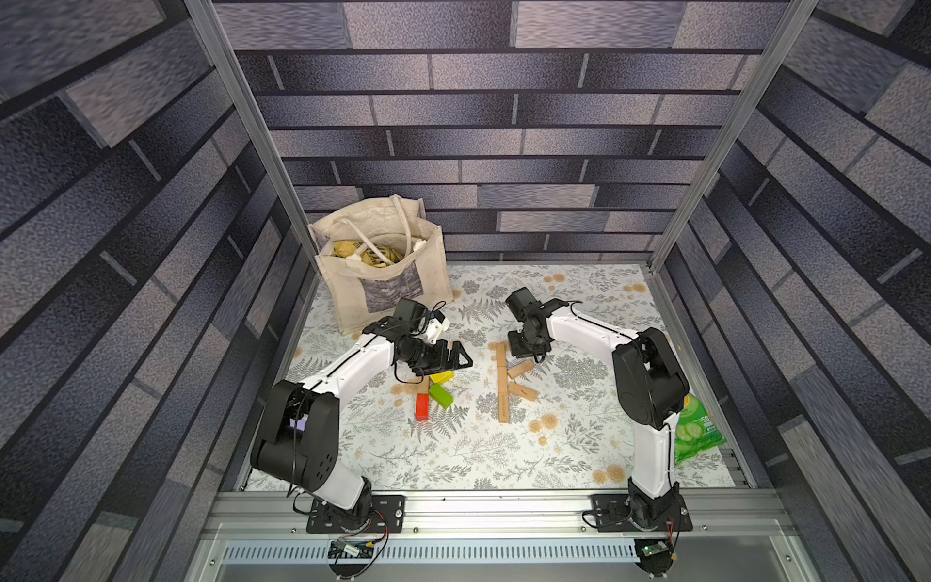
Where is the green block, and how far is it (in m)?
(439, 393), 0.920 m
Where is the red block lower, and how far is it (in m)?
(422, 411), 0.885 m
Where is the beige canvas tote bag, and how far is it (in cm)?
(376, 256), 91.5 cm
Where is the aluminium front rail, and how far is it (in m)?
(492, 522), 0.767 m
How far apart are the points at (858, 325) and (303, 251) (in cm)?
136.8
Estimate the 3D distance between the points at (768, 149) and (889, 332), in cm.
45.7
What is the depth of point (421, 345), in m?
0.77
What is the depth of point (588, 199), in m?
1.09
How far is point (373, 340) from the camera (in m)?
0.62
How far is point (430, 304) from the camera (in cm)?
111.3
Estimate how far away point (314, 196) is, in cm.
106.5
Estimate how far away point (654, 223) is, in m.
1.16
